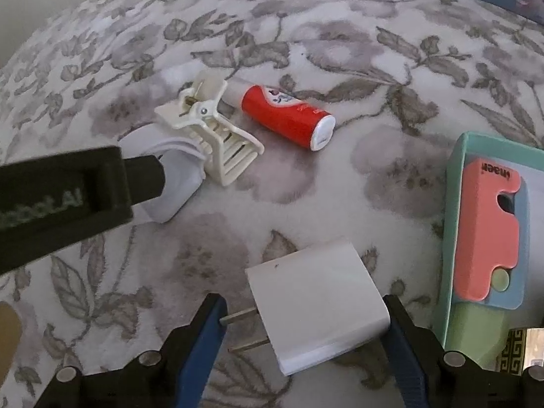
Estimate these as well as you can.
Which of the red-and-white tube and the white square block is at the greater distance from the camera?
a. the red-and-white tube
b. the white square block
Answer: a.
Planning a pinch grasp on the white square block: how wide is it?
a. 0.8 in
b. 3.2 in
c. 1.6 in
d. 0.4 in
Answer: c.
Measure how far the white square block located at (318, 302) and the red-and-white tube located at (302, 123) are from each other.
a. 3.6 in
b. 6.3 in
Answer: a.
